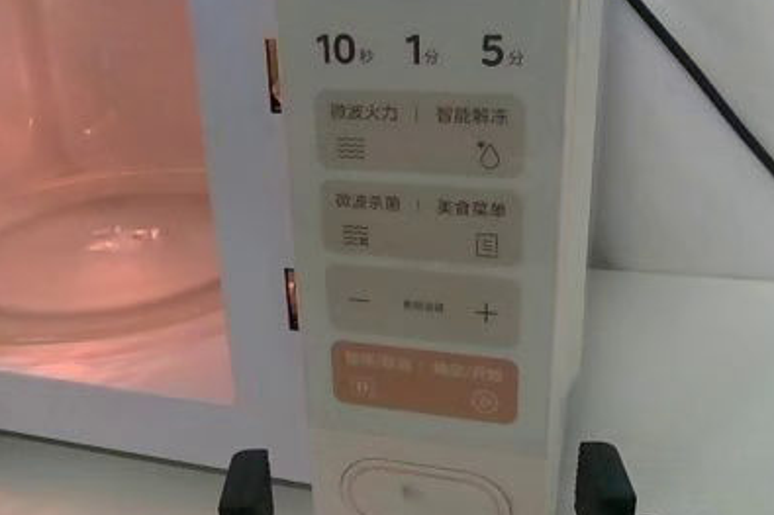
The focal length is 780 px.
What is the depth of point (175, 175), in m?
0.545
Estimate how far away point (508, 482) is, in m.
0.243
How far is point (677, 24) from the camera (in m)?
0.459
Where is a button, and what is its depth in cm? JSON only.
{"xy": [416, 498], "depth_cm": 25.5}
